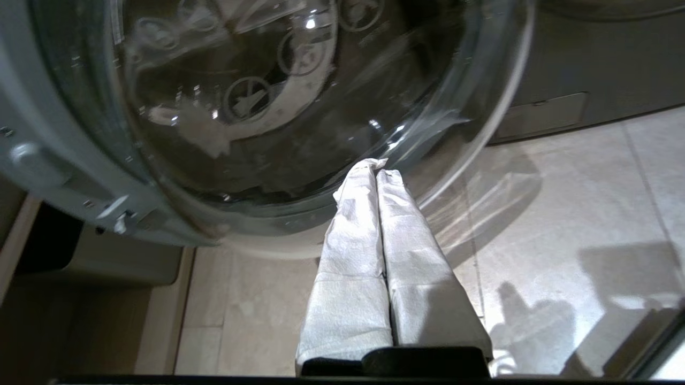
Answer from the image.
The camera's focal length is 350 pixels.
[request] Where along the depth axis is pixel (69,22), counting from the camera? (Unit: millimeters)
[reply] 248mm
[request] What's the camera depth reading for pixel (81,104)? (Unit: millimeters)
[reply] 282mm
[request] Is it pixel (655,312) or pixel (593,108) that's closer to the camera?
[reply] pixel (655,312)
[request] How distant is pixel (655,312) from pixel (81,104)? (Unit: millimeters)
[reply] 858mm
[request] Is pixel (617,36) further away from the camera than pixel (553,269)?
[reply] no
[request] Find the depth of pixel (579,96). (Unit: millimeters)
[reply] 661mm
